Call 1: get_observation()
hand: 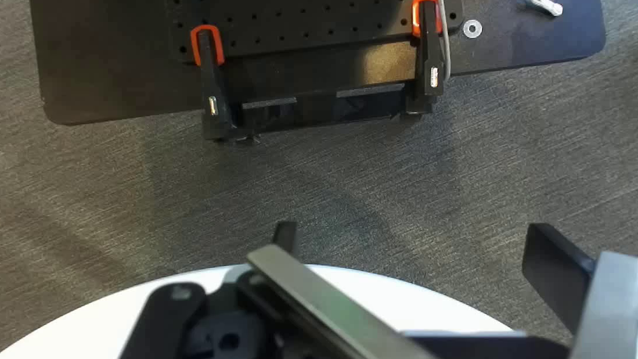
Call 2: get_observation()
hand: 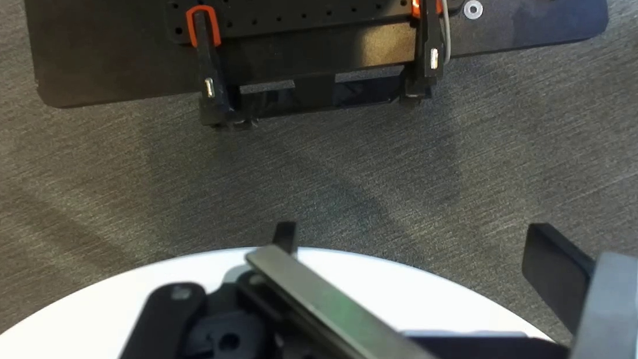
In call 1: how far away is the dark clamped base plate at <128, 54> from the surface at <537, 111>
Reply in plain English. About 937 millimetres.
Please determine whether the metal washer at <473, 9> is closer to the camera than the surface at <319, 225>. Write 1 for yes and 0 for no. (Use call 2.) 1
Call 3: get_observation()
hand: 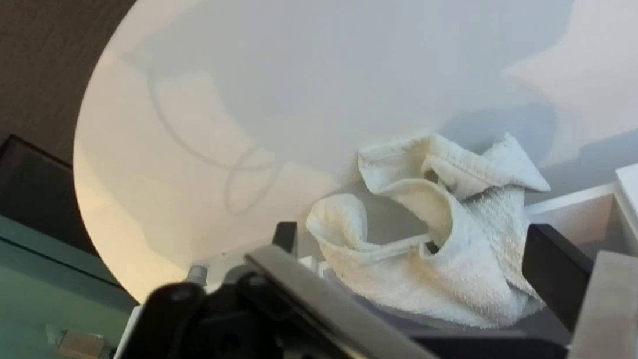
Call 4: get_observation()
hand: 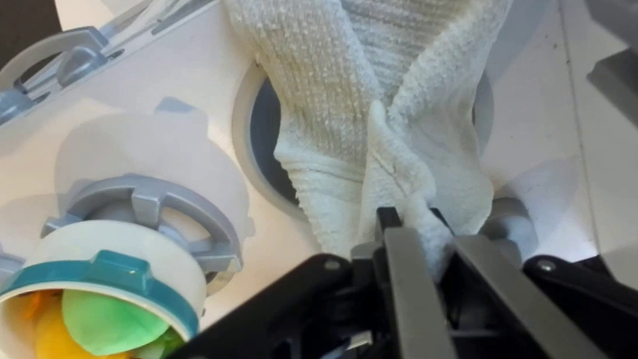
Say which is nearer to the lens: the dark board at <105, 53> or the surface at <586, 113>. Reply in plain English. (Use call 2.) Looks like the dark board at <105, 53>.
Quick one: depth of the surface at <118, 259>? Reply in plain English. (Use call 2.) Approximately 1076 millimetres.
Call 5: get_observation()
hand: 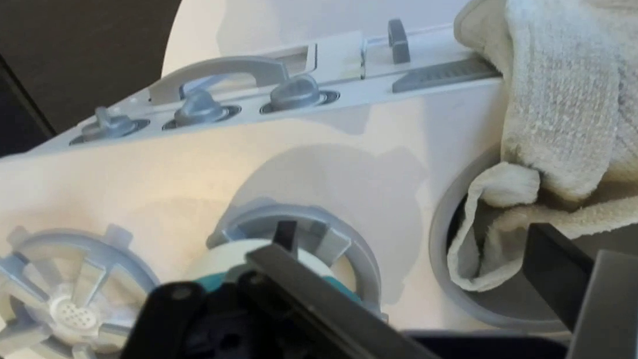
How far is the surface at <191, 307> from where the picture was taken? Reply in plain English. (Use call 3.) The surface at <191, 307> sits about 98 millimetres away.
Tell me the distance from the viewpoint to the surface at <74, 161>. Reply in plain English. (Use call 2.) About 1080 millimetres from the camera.
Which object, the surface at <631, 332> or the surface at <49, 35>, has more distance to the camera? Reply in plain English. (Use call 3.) The surface at <49, 35>, it's more distant.
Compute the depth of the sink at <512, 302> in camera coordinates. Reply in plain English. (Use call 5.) The camera is 306 millimetres from the sink at <512, 302>.
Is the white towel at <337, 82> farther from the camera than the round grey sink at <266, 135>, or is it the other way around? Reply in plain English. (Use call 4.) That's the round grey sink.
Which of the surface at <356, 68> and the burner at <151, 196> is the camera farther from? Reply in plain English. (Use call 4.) I think the burner at <151, 196>.
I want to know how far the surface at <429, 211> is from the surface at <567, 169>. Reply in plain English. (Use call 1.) I'd say 351 millimetres.
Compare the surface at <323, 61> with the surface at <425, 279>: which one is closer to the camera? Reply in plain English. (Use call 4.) The nearer one is the surface at <425, 279>.
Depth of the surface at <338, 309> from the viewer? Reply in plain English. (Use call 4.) About 115 millimetres.
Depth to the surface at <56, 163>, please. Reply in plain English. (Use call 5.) Looks like 290 millimetres.
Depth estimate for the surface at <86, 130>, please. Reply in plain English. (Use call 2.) 1078 millimetres, roughly.
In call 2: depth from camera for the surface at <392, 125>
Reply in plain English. Approximately 1042 millimetres.
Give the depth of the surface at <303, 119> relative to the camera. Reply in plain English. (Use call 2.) Somewhere near 1054 millimetres.
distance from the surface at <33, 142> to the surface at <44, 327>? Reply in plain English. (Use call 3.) Just about 616 millimetres.
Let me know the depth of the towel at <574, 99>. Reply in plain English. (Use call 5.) The towel at <574, 99> sits about 224 millimetres away.
